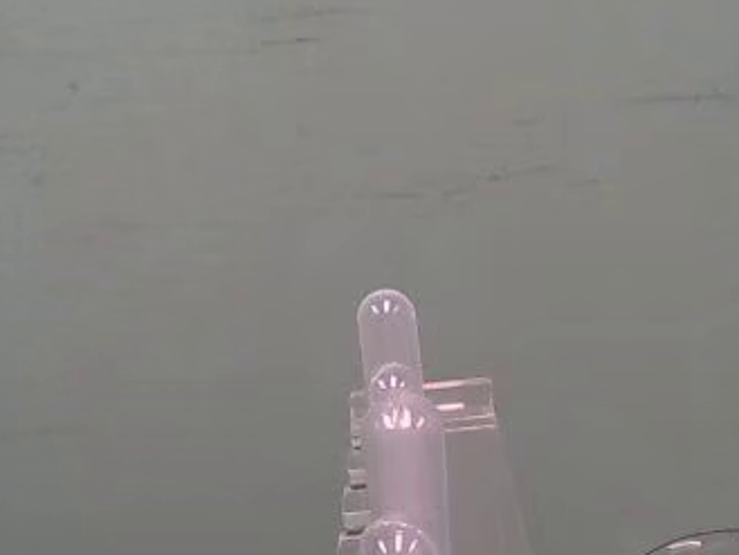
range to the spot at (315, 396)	30.2 in.
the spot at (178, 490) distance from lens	31.7 in.
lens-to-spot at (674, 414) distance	29.7 in.
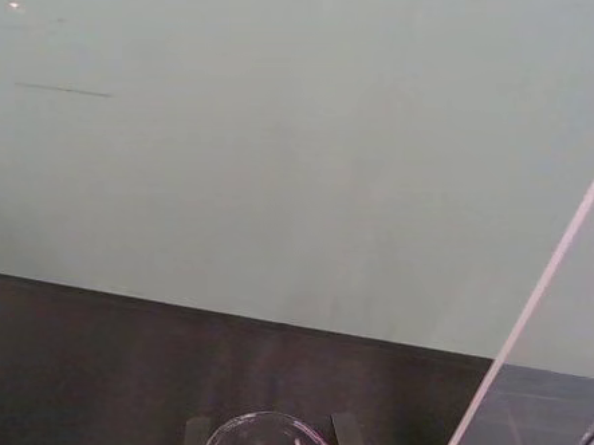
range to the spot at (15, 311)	10.6 in.
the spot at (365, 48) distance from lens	22.3 in.
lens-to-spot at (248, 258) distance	28.8 in.
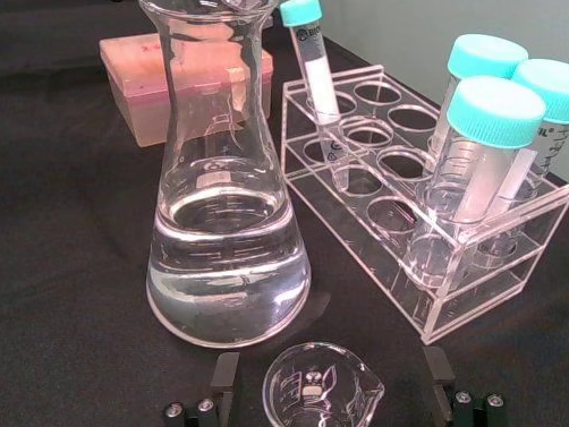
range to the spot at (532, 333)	8.9 in.
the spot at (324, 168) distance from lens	12.0 in.
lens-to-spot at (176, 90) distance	6.2 in.
